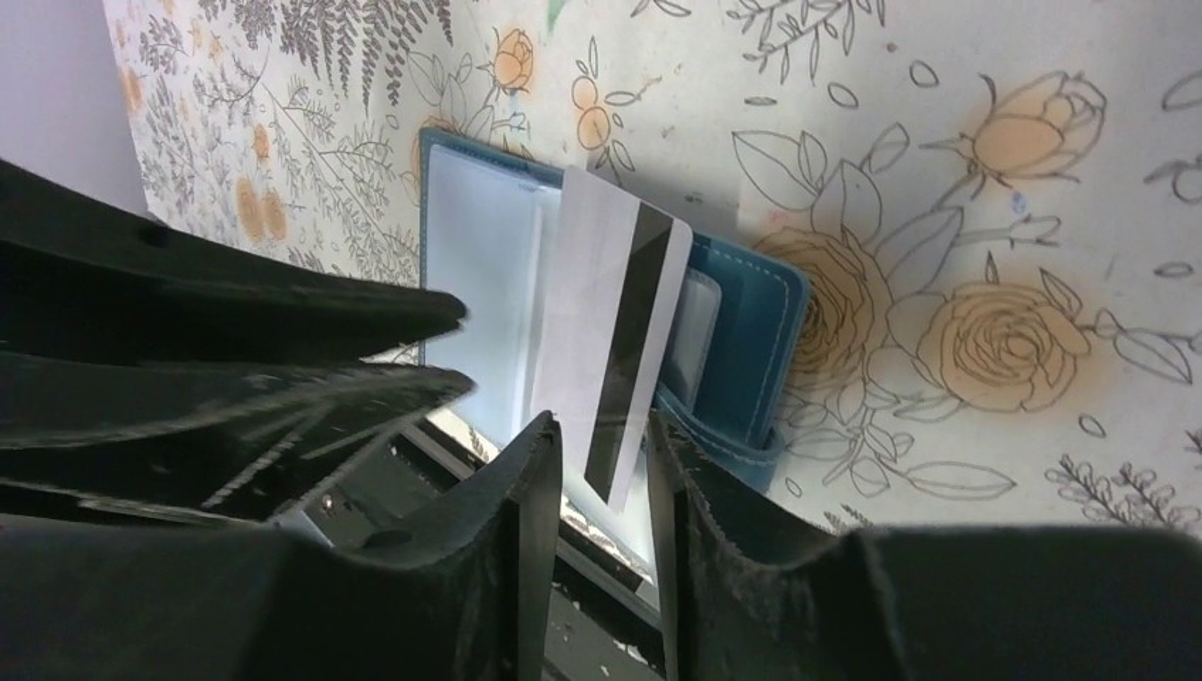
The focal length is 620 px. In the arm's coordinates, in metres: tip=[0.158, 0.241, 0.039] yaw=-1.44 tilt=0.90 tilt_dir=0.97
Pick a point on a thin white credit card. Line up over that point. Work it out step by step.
Thin white credit card: at (613, 341)
Where the gripper would land: (646, 403)
Gap right in the picture ≈ -0.013 m
Gap up in the picture ≈ 0.015 m
Picture right, in the arm's axes = (cos(yaw), sin(yaw)) = (cos(-1.44), sin(-1.44)) = (0.130, -0.991)
Picture up, in the arm's axes = (-sin(yaw), cos(yaw)) = (0.991, 0.130)
Move = gap right · picture right + gap up · picture up = -0.013 · (0.130, -0.991) + 0.015 · (0.991, 0.130) = (0.013, 0.015) m
New position = tip + move = (0.158, 0.241) + (0.013, 0.015) = (0.171, 0.256) m
Distance to move = √(0.013² + 0.015²) = 0.01985 m
Lined up already (within 0.02 m)? 0.01985 < 0.02, so yes
